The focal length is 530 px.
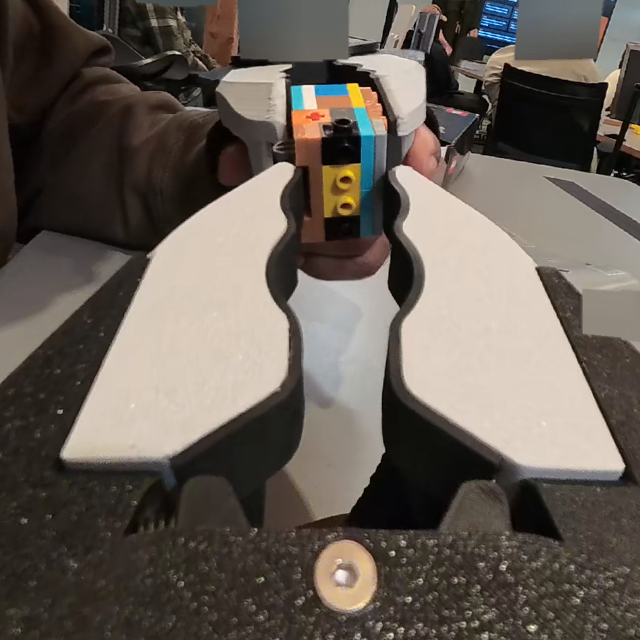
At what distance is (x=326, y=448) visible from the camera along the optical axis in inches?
9.65

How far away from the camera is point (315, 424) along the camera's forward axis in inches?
10.09

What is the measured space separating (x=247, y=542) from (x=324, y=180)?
0.294ft

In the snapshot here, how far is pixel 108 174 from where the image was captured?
359 mm

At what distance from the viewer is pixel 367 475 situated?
0.24m

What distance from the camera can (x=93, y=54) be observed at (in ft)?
1.20

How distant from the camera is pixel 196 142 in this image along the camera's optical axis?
332 millimetres

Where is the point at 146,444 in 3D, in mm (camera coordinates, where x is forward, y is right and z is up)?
(70, -21, -14)

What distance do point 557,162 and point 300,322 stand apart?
219.6 centimetres

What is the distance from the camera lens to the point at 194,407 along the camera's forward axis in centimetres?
7.4

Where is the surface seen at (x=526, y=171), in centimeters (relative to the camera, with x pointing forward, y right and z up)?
(79.8, 33.0, 23.8)

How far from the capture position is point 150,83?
1.830 feet

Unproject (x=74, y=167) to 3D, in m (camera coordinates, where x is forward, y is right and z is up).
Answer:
(0.363, -0.170, 0.108)

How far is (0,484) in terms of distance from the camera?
0.07 m
